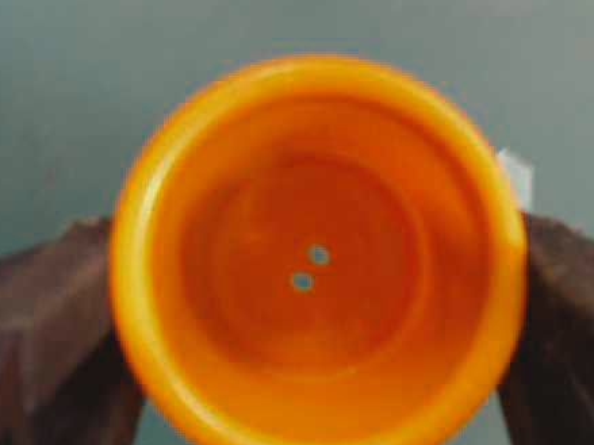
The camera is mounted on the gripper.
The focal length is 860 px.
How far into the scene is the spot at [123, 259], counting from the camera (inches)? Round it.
The camera is 4 inches from the spot at [123, 259].
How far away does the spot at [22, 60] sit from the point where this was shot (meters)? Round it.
The camera is 0.29 meters from the spot at [22, 60].
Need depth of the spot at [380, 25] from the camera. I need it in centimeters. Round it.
I'd say 29 centimeters.
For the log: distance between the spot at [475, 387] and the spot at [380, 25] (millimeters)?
About 199 millimeters.
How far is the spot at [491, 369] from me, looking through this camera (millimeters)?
The camera is 117 millimeters from the spot at [491, 369].
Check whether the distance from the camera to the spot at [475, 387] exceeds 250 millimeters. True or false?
false
